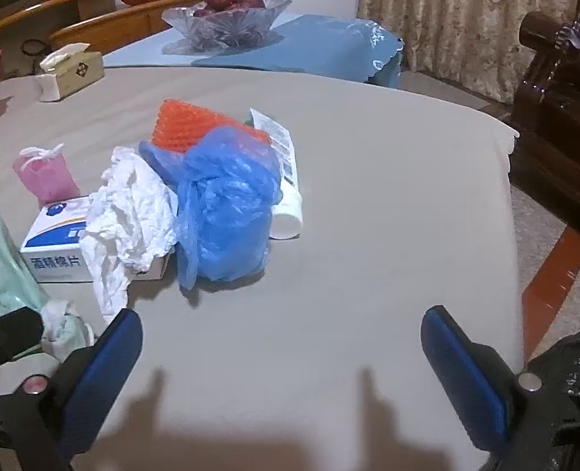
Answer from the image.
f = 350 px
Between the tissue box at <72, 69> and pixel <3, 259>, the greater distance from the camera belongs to the tissue box at <72, 69>.
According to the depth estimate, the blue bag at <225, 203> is 0.178 metres from the camera.
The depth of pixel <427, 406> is 0.150 metres.
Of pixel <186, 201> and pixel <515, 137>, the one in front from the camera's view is pixel <186, 201>.
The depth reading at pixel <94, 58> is 0.519 metres.
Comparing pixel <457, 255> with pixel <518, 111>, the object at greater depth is pixel <518, 111>.
